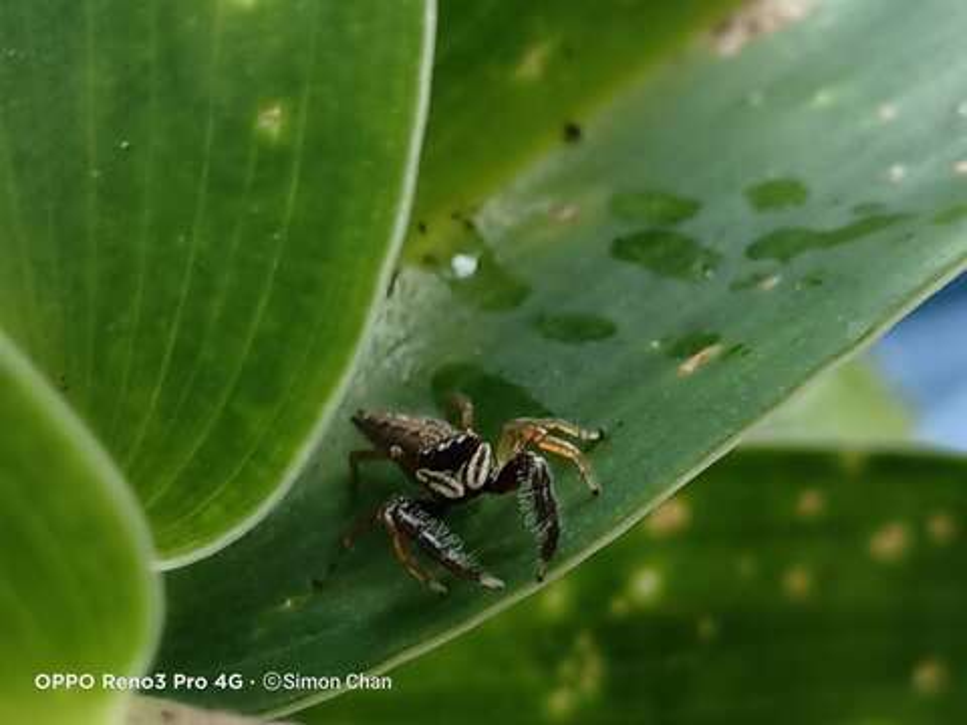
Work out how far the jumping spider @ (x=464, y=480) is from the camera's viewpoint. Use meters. 0.131
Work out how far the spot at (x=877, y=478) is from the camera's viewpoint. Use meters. 0.137
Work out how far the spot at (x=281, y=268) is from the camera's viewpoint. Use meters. 0.114
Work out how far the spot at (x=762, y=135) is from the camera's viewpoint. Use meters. 0.141
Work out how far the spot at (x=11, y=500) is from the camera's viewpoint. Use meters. 0.095
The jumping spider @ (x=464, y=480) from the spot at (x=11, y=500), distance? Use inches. 1.6
